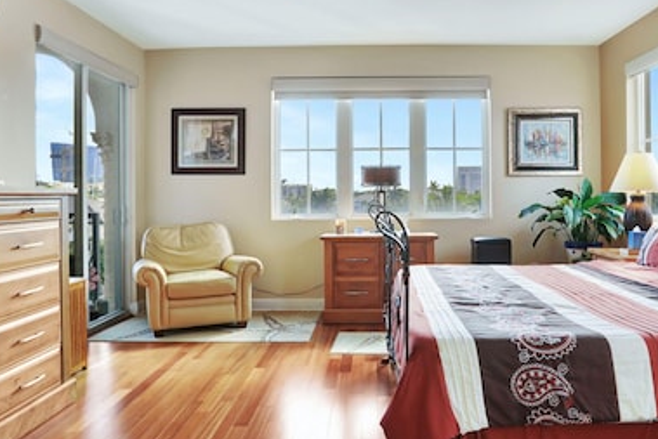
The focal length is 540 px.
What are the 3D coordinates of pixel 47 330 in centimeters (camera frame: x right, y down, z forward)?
(-143, 56, 306)

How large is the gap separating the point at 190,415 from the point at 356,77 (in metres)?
3.50

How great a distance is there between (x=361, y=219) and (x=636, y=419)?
12.8 ft

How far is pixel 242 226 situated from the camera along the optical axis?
5.59m

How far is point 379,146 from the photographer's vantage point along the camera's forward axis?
5.45 m

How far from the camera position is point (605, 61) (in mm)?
4924

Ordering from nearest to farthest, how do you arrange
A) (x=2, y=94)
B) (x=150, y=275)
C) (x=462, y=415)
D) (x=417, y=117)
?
(x=462, y=415), (x=2, y=94), (x=150, y=275), (x=417, y=117)

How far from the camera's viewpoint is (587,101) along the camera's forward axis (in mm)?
5076

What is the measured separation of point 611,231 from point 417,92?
2.24m

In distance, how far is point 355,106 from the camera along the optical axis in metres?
5.46

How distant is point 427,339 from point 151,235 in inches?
152

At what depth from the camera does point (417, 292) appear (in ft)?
8.94

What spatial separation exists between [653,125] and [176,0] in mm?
3965

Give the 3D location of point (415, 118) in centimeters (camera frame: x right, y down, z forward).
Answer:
(89, -102, 537)

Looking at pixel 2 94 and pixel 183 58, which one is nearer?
pixel 2 94

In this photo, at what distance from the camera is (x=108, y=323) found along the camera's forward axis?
5037mm

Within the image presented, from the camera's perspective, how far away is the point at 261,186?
5533 millimetres

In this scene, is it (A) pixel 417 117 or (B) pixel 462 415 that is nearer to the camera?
(B) pixel 462 415

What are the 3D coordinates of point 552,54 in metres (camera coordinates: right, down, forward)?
(2.24, -1.65, 5.10)

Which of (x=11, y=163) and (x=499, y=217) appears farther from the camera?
(x=499, y=217)

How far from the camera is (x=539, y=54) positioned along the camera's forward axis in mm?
5121

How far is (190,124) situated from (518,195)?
3.35 meters

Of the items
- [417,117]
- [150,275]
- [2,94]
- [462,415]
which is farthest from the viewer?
[417,117]
